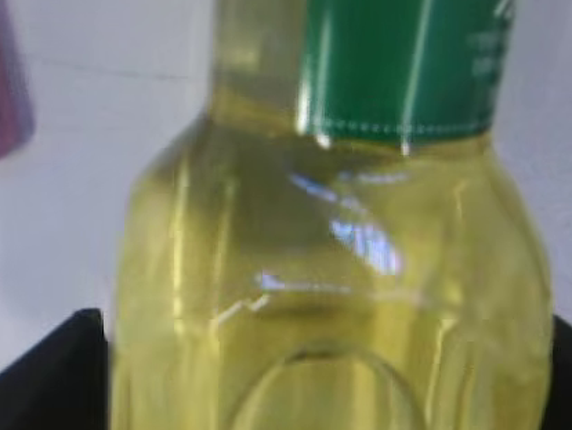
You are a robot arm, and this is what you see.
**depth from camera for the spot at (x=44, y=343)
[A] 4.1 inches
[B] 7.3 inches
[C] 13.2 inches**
A

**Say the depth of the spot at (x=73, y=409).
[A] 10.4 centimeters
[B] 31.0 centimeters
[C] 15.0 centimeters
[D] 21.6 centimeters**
A

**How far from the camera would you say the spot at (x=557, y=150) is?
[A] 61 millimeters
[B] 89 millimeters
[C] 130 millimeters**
C

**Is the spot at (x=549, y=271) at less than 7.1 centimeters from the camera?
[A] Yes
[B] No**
B

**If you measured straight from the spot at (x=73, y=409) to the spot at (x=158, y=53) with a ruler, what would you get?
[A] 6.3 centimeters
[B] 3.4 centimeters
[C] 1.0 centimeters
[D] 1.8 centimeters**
A

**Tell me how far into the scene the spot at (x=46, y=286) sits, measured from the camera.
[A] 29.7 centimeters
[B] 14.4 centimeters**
B

